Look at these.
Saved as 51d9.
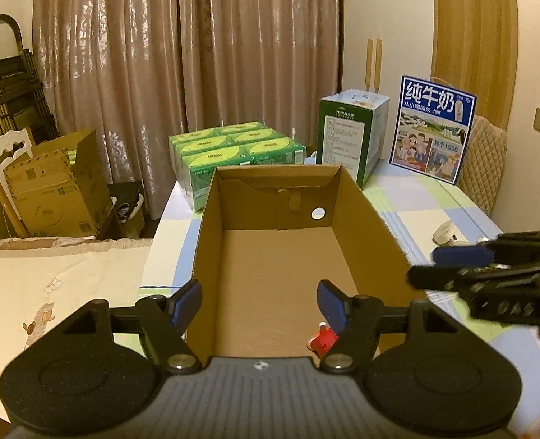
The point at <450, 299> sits 34.8 cm from the camera.
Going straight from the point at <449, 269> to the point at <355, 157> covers 46.2 cm.
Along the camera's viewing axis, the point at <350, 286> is 38.0 cm out.
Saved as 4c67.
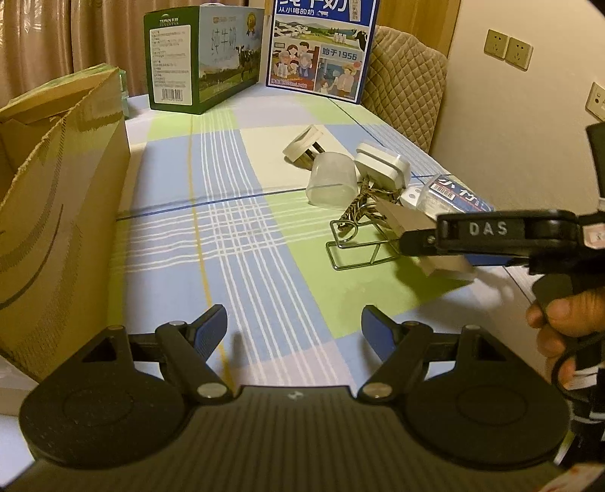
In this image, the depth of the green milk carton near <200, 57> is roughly 37.1 cm.
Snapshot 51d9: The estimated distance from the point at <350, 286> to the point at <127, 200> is 137.3 cm.
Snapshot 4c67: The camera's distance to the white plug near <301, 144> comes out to 32.0 cm.
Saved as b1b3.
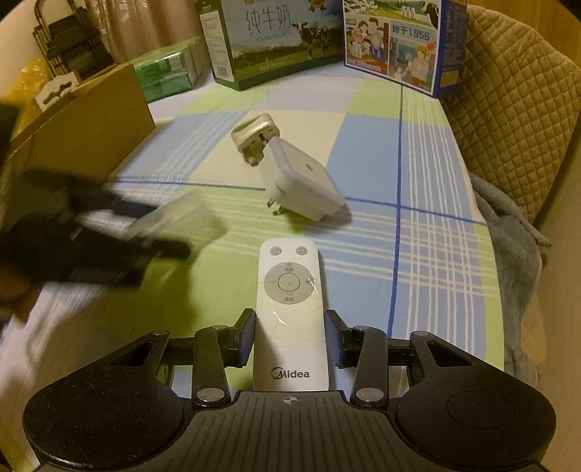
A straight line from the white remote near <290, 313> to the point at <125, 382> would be 9.6 cm long.
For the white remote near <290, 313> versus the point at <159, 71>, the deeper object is the point at <159, 71>.
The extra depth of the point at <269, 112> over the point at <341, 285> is 16.9 cm.
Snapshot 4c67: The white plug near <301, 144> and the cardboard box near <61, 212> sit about 26.4 cm from each other.
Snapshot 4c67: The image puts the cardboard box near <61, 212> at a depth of 11.9 cm.
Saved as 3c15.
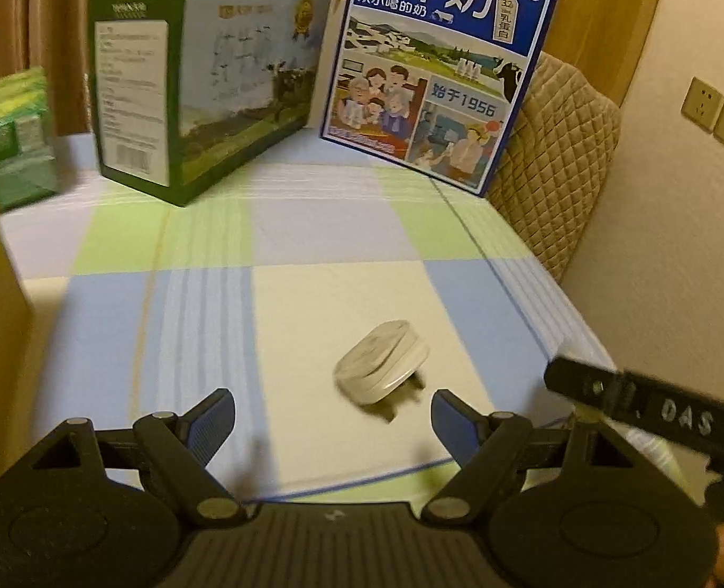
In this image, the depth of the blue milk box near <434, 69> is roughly 38.6 cm.
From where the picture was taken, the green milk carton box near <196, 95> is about 26.9 cm away.
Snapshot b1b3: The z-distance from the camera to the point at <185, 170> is 29.3 cm.
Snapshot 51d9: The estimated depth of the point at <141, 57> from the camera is 114.0 cm.
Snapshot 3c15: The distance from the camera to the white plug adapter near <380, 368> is 20.3 cm.
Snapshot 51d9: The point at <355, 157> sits 57.1 cm from the camera.
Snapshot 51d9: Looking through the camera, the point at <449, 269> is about 14.8 cm away.
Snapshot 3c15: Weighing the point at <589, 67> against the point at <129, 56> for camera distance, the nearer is the point at <129, 56>.
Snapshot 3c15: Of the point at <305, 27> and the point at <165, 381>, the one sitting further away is the point at <305, 27>.
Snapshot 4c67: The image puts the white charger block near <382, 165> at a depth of 28.4 cm.
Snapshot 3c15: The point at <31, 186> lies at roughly 26.4 cm from the camera.
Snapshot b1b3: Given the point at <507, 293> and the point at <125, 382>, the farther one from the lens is the point at <507, 293>.
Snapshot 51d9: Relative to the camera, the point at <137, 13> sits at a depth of 98.4 cm.
